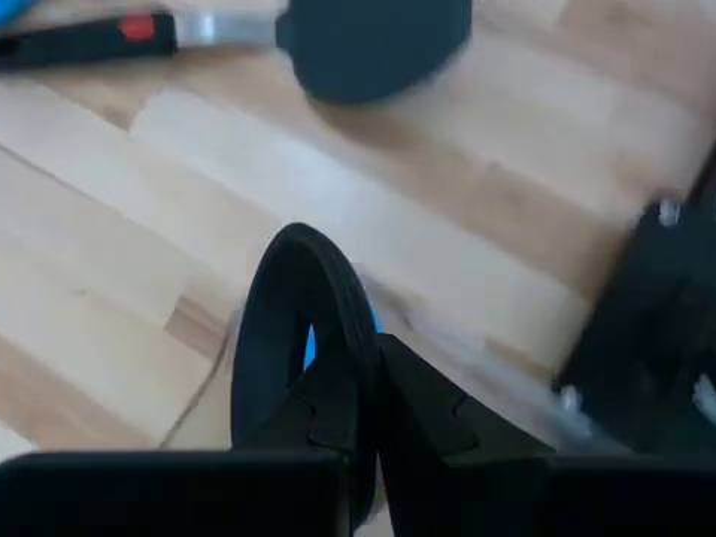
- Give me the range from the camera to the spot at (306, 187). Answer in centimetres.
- 27.4 centimetres
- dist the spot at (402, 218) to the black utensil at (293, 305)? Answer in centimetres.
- 13.5 centimetres
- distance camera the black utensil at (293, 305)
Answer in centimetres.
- 15.2 centimetres
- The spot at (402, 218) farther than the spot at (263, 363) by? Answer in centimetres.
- 11.1 centimetres
